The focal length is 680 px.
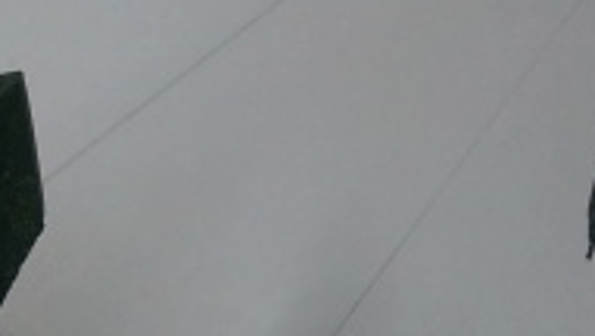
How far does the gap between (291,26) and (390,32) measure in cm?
3.6

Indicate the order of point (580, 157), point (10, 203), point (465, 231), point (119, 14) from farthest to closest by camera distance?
point (119, 14)
point (580, 157)
point (465, 231)
point (10, 203)

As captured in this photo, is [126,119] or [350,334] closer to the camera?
[350,334]

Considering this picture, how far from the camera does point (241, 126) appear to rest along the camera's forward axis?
0.204m

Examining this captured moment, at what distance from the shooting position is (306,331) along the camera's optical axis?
15.6 cm

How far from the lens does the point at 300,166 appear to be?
19.4 centimetres

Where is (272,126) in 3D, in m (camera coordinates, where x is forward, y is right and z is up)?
(0.205, -0.008, 0.013)

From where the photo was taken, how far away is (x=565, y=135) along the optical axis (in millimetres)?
213

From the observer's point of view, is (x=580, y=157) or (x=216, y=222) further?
(x=580, y=157)

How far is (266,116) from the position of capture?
20.8 cm

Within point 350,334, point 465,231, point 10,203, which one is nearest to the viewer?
point 10,203

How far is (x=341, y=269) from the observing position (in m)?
0.170

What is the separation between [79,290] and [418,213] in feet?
0.297

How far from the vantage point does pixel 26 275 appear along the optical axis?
0.526 feet

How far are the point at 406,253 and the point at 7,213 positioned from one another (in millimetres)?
111

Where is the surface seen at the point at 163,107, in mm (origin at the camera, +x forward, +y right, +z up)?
(207, -41, 19)

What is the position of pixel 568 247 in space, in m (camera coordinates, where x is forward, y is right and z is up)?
(0.181, 0.072, -0.021)

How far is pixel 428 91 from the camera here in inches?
8.78

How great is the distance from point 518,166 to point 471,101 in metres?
0.030

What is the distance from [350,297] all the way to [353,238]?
19 millimetres

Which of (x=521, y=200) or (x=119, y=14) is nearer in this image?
(x=521, y=200)

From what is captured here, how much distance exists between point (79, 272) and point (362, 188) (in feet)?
0.259

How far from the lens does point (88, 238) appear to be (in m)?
0.169
